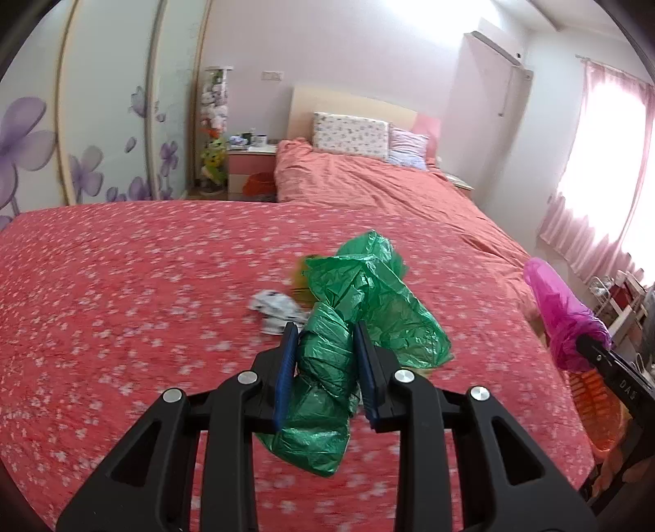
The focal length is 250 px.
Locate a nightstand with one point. (249, 167)
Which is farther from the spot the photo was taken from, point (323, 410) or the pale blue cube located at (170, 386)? not found
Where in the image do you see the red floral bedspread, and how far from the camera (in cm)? (122, 307), 21.1 centimeters
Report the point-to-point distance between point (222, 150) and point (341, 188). around 122.6 centimeters
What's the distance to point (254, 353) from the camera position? around 21.7 centimeters
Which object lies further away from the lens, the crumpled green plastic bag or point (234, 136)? point (234, 136)
